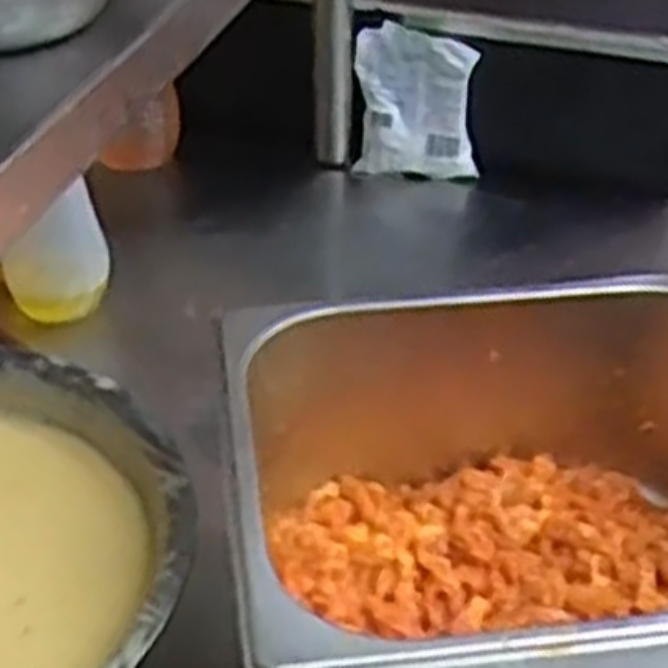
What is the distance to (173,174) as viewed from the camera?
1102 mm

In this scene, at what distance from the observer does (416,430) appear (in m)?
0.772

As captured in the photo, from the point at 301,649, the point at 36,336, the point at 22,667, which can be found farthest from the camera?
the point at 36,336

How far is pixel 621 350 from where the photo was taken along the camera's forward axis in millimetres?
739

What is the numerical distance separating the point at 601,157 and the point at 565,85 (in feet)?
0.274

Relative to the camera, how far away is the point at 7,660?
2.009 feet

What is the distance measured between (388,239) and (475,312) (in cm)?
44.3

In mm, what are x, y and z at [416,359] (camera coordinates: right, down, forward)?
(50, 16, 741)

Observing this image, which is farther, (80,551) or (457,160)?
(457,160)

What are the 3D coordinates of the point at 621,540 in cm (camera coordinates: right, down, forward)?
(16.6, 11.9, 70.5)

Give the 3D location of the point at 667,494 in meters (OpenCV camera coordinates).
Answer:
(0.211, 0.101, 0.770)

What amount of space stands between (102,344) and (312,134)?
326 mm

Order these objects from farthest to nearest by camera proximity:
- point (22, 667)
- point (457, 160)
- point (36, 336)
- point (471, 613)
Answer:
1. point (457, 160)
2. point (36, 336)
3. point (471, 613)
4. point (22, 667)

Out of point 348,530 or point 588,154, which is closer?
point 348,530

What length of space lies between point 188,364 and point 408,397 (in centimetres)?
21.7

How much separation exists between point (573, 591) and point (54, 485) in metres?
0.300

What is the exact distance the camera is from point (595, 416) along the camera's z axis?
2.504ft

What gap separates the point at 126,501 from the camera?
2.307ft

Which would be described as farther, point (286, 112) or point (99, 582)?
point (286, 112)

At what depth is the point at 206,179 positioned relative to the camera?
3.651 ft

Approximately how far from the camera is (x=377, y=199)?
1155mm

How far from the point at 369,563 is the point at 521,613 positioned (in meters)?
0.091

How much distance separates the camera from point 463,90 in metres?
1.065
